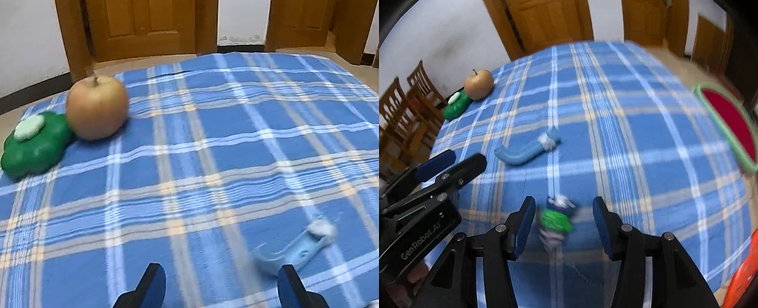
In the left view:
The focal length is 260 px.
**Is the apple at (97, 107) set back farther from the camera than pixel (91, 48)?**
no

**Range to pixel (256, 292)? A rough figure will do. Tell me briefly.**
Pixel (256, 292) appears at a camera distance of 141mm.

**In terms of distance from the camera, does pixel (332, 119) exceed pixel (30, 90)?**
no

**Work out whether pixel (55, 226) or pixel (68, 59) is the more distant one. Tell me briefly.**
Of pixel (55, 226) and pixel (68, 59), the one with the larger depth is pixel (68, 59).

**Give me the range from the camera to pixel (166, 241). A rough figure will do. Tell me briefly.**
Along the camera's viewing axis, pixel (166, 241) is 173mm out.

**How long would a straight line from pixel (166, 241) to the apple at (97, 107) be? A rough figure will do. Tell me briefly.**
Measured point to point, pixel (166, 241) and the apple at (97, 107) are 138mm apart.

